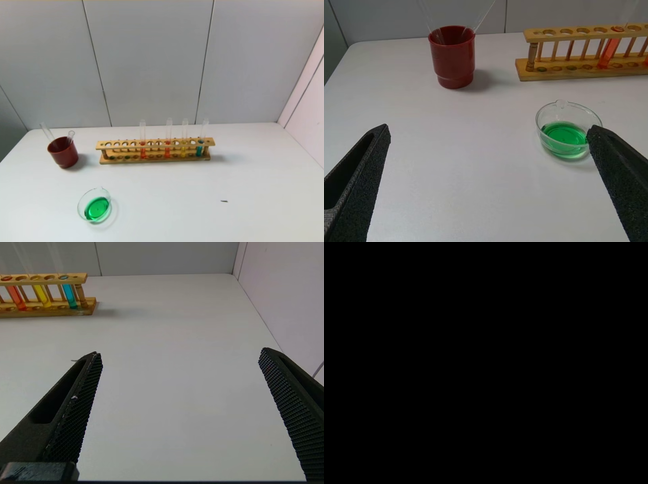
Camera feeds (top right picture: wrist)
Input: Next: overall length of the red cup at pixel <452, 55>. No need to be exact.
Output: 12 cm.
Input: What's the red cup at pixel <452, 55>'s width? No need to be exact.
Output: 7 cm.
